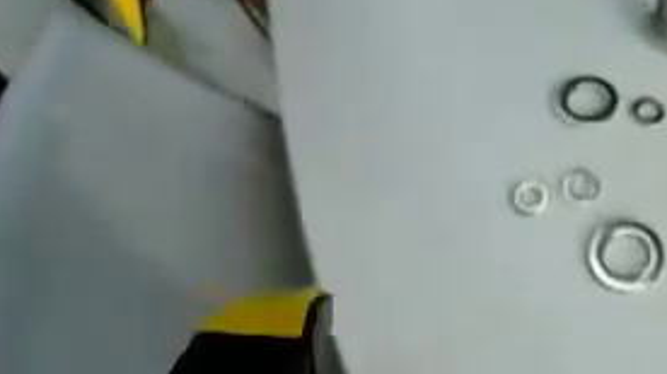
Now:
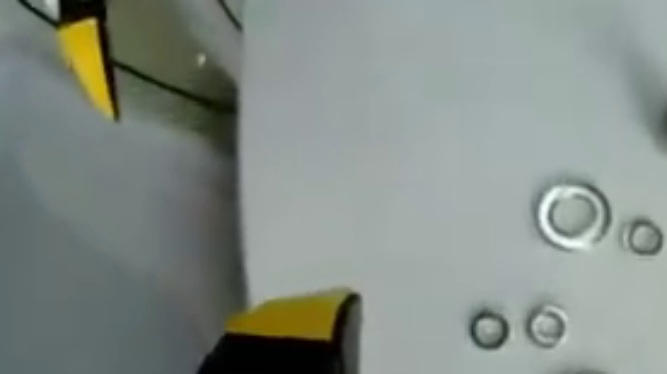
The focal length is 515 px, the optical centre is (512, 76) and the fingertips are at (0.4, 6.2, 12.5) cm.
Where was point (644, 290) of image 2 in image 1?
[655, 151]
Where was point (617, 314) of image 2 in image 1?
[636, 172]
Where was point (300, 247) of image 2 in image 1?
[346, 163]
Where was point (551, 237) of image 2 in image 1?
[569, 120]
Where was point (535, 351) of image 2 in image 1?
[570, 209]
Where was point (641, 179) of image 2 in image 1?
[639, 69]
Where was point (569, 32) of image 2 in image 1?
out of view
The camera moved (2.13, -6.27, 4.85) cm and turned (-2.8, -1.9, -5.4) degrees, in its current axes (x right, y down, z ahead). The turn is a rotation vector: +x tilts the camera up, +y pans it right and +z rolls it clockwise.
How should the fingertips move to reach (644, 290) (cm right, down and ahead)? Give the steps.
Same point in image 1: (655, 151)
Lens distortion: too large to triangulate
Depth by eye ≈ 21.1 cm
Right of the camera ≈ 5.9 cm
Down from the camera ≈ 9.6 cm
Offset = (right, down, depth) - fingertips = (5.9, 9.6, 21.1) - (0.4, 6.2, 12.5) = (5.5, 3.4, 8.6) cm
If I closed now, would that point be between the fingertips? no
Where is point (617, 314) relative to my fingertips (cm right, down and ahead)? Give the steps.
Same point in image 1: (636, 172)
Lens distortion: too large to triangulate
Depth by eye ≈ 20.6 cm
Right of the camera ≈ 4.6 cm
Down from the camera ≈ 10.5 cm
Offset = (right, down, depth) - fingertips = (4.6, 10.5, 20.6) - (0.4, 6.2, 12.5) = (4.2, 4.3, 8.1) cm
If I closed now, would that point be between the fingertips? no
